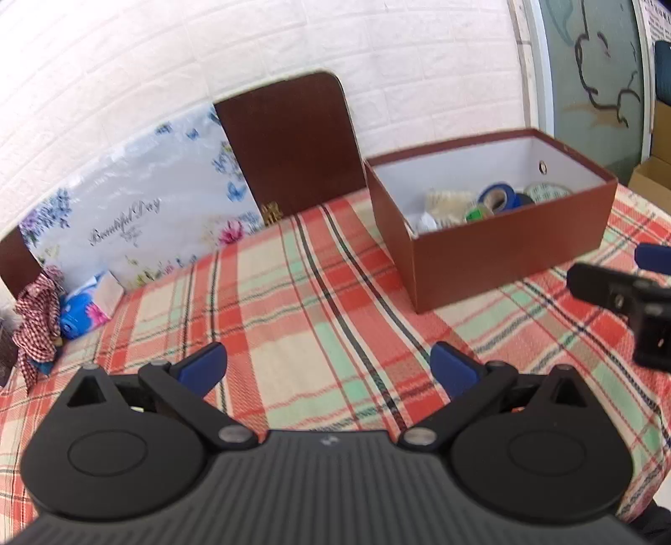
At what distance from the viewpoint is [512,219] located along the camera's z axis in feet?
0.794

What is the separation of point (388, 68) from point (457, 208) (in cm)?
32.6

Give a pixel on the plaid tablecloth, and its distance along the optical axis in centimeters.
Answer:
(294, 302), 37.9 centimeters

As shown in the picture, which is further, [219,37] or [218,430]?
[219,37]

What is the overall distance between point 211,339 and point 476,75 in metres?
0.704

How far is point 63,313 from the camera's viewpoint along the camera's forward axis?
1.408ft

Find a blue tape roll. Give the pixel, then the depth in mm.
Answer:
(497, 196), 342 mm

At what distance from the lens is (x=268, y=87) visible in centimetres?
43.7

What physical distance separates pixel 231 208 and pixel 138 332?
26.3cm

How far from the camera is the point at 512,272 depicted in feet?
0.959

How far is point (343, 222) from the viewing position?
47.8cm

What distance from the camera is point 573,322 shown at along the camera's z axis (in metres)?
0.235

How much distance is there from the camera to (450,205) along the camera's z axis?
36.3cm

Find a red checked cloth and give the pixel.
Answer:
(38,310)

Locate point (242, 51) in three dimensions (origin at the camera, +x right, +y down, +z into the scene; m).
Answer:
(-0.139, -0.358, 0.406)

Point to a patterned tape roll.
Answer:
(547, 192)

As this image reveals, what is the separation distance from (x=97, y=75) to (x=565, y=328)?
73.6cm

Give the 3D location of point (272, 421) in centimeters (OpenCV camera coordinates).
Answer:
(-5.0, 13.6, 25.8)

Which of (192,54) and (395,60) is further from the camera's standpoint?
(395,60)

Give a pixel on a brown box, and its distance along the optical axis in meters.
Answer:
(503,260), 0.278 meters

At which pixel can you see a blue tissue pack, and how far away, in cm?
[84, 310], 43.1 cm

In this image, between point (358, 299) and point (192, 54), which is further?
point (192, 54)

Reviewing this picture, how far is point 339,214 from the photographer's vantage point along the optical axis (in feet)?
1.632
